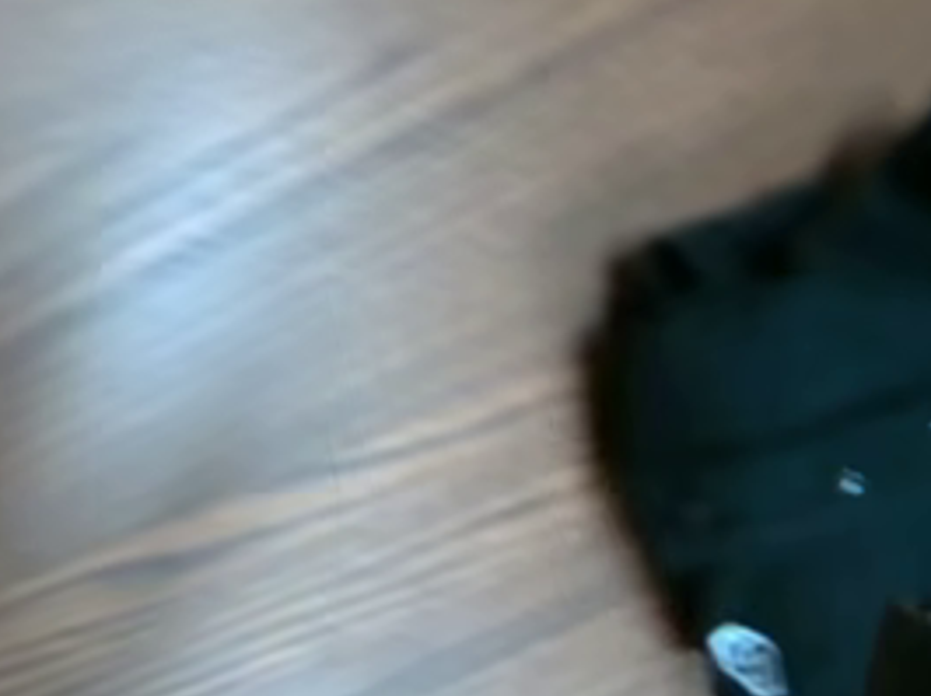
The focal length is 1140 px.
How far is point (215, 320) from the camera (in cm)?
36.3
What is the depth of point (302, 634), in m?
0.359
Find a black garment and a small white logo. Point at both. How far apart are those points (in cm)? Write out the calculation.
Black garment: pixel (922, 417), depth ≈ 34.6 cm
Small white logo: pixel (750, 662), depth ≈ 35.2 cm
Gap in the image plane ≈ 9.2 cm
Depth gap = 35.2 - 34.6 = 0.6 cm
Straight-line distance = √(gap in the image plane² + depth gap²) = √(9.2² + 0.6²) = 9.2 cm
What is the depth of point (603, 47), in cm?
40.3
